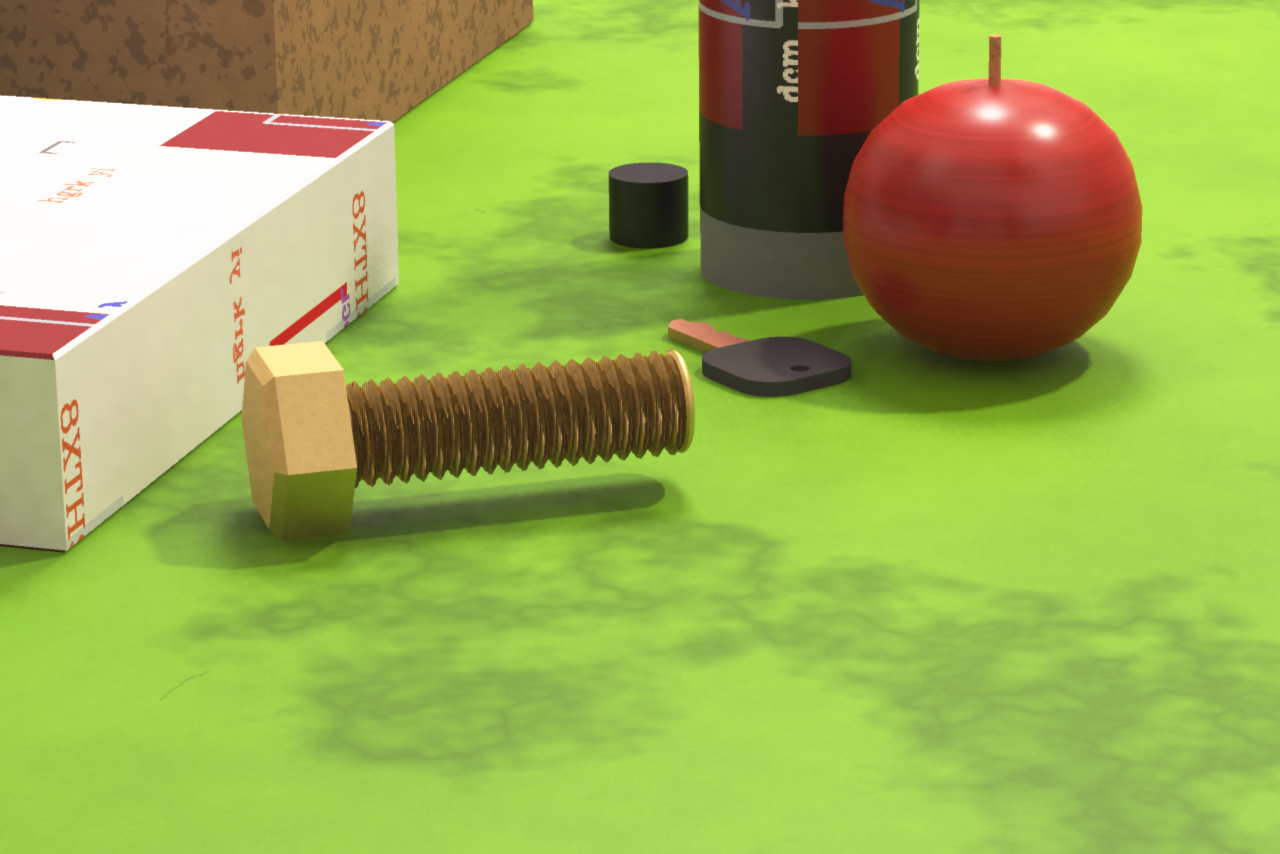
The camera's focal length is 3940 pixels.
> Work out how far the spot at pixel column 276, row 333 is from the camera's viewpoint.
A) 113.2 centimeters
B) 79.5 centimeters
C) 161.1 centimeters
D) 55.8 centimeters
B
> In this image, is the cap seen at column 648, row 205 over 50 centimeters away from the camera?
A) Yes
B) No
A
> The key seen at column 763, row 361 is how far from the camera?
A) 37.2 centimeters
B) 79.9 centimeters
B
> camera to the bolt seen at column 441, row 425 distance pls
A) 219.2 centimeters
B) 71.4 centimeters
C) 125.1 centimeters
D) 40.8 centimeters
B
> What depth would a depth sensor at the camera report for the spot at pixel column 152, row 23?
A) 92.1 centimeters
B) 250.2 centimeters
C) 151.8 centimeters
A
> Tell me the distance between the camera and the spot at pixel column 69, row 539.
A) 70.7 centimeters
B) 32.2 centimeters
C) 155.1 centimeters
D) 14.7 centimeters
A
